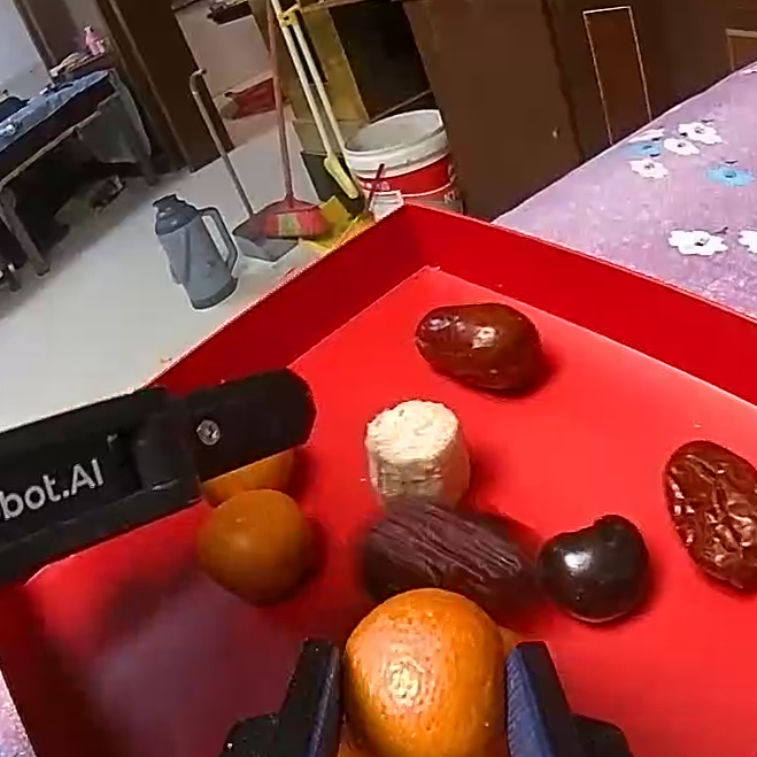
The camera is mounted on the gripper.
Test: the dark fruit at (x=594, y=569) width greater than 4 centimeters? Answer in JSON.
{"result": false}
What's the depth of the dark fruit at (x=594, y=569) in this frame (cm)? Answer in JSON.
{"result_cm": 16.7}
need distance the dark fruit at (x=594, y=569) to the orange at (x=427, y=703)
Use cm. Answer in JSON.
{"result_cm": 7.2}
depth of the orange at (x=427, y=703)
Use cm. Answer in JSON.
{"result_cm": 11.1}
